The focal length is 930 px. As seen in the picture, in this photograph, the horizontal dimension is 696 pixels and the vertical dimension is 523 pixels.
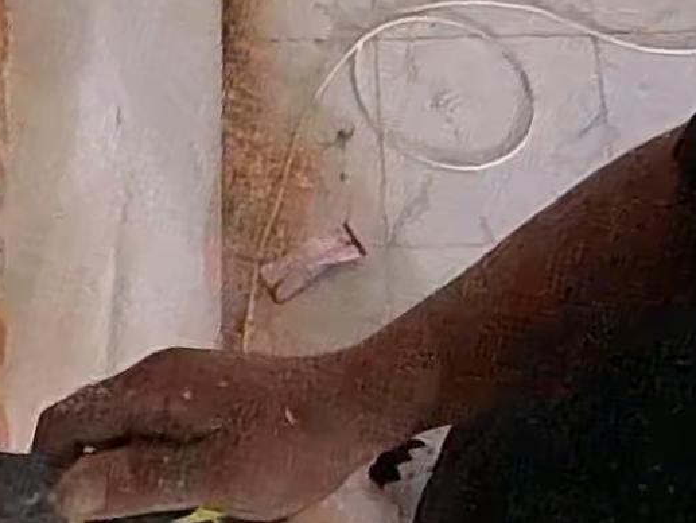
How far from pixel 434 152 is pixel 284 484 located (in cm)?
130.7

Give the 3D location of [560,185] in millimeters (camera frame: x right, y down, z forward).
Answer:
(359, -129, 1590)

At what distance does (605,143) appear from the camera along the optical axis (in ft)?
5.277

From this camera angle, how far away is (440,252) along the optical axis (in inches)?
60.86

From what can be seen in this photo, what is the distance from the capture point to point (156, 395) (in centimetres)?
34.5

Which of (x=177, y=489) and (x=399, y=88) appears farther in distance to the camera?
(x=399, y=88)

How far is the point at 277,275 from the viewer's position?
1502 mm

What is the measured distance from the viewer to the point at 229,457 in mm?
348

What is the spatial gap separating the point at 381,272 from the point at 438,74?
1.271ft

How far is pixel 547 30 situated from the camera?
1689 mm

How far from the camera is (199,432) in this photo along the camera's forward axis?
1.139 ft

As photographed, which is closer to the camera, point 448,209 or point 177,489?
point 177,489

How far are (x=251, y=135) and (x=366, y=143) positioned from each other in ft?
0.657

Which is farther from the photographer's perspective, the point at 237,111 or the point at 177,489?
the point at 237,111

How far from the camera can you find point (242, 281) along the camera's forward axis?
1491mm

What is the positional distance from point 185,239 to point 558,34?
2.602 feet

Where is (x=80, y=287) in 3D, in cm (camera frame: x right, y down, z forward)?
(-37.0, 3.6, 127.3)

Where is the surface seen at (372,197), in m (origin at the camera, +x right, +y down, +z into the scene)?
(0.041, -0.108, 1.579)

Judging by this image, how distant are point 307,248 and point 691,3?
952mm

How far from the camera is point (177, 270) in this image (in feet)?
4.427

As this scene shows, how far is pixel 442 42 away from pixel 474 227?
1.164 feet
